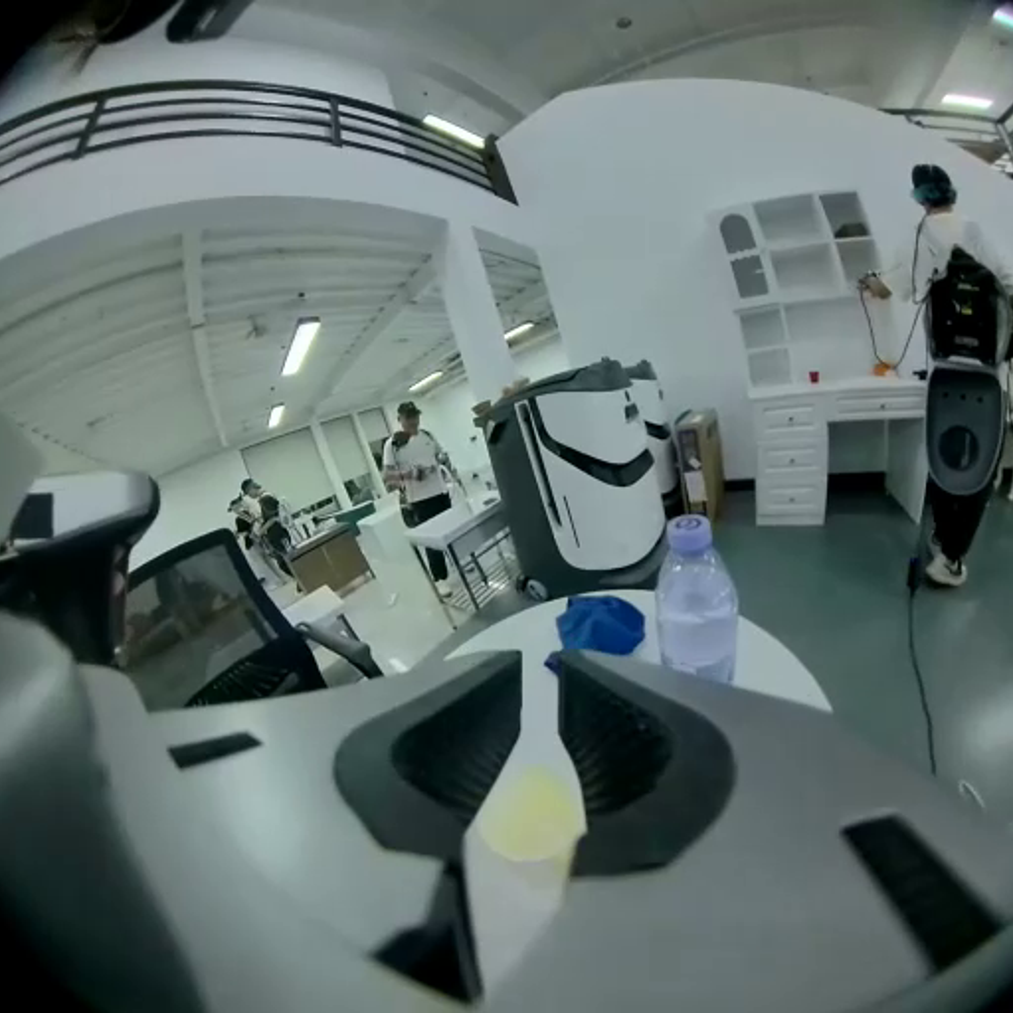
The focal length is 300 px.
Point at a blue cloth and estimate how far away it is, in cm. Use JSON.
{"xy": [608, 624], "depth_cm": 33.1}
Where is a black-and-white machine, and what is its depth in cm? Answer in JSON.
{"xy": [568, 444], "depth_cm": 110.7}
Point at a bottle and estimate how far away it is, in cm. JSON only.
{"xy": [695, 596], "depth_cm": 19.1}
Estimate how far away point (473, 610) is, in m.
1.82
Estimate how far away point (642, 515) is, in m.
1.20
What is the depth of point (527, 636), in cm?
42.0
